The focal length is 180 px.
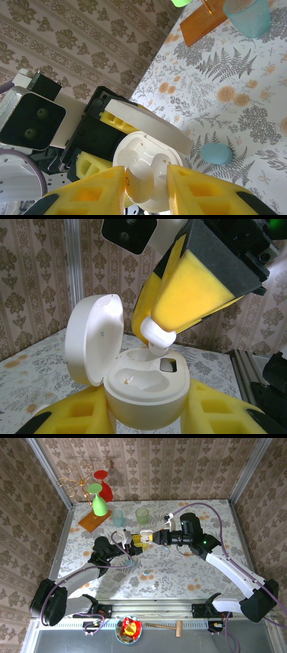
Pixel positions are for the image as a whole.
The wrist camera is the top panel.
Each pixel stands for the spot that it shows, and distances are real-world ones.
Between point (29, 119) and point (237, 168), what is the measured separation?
1.137 ft

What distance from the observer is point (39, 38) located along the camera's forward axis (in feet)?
1.83

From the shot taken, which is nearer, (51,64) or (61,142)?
(61,142)

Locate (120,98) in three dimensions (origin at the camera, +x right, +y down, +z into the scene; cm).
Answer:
(-2.3, -0.8, 16.4)

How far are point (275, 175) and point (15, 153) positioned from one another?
0.42 metres

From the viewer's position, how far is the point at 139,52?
0.74 metres

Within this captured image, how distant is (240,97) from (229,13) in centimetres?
18.0

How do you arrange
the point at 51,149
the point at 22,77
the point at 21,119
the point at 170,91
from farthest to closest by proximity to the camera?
the point at 170,91, the point at 51,149, the point at 22,77, the point at 21,119

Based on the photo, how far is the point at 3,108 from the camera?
127mm

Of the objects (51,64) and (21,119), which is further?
(51,64)

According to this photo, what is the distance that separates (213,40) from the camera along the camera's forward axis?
499mm

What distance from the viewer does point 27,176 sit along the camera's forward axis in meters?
0.36

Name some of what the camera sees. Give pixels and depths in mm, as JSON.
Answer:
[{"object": "case", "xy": [150, 154], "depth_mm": 111}, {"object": "earbud", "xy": [144, 181], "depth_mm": 101}]

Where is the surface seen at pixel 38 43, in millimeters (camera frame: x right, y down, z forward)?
(-347, -207, 562)

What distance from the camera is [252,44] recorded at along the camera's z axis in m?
0.41

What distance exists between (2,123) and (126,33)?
2.103ft

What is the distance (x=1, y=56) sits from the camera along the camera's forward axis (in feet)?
1.74

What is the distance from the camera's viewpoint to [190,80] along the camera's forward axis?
1.654ft
